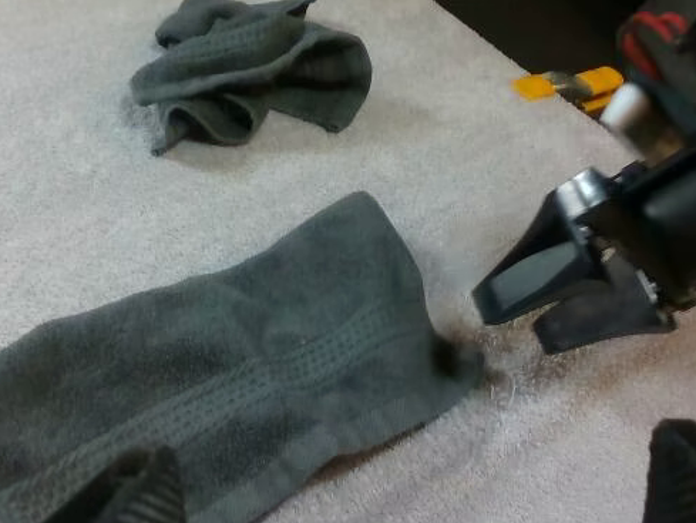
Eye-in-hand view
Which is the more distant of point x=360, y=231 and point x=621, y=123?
My answer is point x=360, y=231.
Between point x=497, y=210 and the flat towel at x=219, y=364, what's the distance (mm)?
Just about 244mm.
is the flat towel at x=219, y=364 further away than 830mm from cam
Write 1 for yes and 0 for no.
0
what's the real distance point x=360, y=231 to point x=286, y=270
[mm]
Straight line: 55mm.
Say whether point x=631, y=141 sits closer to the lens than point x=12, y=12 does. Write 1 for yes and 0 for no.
1
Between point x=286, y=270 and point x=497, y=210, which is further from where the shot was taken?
Probably point x=497, y=210.
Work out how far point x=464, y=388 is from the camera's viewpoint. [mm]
Looks like 488mm.
